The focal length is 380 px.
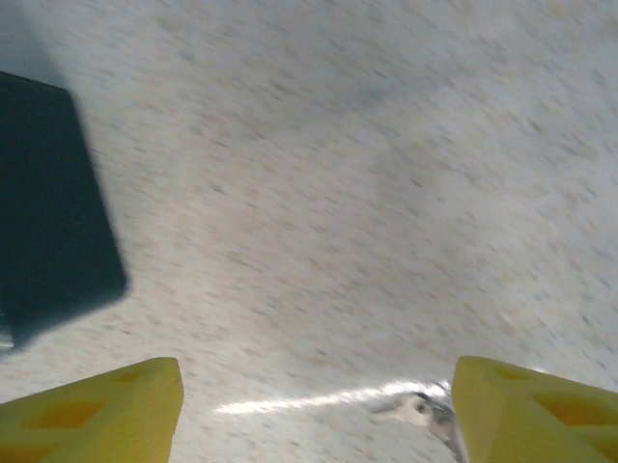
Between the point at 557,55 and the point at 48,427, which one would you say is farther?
the point at 557,55

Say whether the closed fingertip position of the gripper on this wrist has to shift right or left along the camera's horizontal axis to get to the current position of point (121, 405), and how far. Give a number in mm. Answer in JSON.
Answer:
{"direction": "left", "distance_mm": 36}

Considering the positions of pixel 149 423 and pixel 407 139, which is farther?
pixel 407 139

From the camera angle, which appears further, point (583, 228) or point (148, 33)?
point (148, 33)

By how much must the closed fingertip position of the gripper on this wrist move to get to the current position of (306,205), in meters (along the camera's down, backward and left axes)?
(-0.049, -0.092, 0.003)

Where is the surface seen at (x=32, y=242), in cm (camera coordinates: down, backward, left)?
(0.3, -16.2, 12.0)

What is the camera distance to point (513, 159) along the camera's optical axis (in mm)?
161

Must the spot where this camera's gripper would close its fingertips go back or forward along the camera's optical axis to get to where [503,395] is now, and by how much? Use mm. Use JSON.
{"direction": "back", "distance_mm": 23}

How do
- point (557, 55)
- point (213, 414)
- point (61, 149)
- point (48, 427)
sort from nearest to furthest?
1. point (48, 427)
2. point (557, 55)
3. point (61, 149)
4. point (213, 414)

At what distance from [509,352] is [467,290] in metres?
0.034

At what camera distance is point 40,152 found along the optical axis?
0.581 ft

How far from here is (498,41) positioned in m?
0.156

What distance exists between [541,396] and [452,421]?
0.431ft

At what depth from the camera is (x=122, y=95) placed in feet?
0.657

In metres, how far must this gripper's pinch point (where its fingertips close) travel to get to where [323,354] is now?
0.105

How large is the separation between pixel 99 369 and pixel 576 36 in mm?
298

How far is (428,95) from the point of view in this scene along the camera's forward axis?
0.166 m

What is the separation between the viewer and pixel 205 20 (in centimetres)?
18.4

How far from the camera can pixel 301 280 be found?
19.1 centimetres

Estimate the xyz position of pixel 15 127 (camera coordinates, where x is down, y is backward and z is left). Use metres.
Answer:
(-0.049, -0.168, 0.133)

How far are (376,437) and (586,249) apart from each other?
5.27 inches

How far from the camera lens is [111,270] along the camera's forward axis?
0.204 m

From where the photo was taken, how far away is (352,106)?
0.570 ft

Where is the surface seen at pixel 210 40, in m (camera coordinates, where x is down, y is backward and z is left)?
(-0.096, -0.185, 0.049)

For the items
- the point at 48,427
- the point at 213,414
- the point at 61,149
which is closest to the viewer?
the point at 48,427

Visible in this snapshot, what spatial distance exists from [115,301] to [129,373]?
147 mm
